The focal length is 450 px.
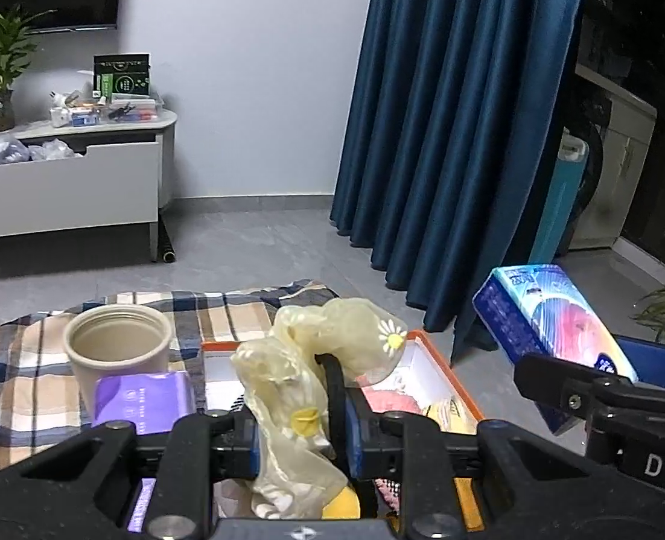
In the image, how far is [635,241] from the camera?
7.047ft

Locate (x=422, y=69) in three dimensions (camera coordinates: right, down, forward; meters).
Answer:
(0.263, -0.579, 1.199)

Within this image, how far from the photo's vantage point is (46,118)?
118.9cm

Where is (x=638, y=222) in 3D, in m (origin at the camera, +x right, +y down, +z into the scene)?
(1.727, -0.287, 2.116)

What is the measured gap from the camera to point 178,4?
1.24 m

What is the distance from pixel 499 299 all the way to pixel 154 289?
3.752 ft

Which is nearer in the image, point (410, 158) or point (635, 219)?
point (410, 158)

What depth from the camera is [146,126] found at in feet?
3.60

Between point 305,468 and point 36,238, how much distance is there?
1.54 meters

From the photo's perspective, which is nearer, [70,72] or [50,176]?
[50,176]

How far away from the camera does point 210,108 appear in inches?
58.15

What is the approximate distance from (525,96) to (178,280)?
102.7cm

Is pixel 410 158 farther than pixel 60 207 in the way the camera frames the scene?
Yes

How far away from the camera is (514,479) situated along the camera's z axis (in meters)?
0.07

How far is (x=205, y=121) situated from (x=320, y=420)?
154.7 centimetres

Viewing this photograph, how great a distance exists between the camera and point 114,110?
1135mm

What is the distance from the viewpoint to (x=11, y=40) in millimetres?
886
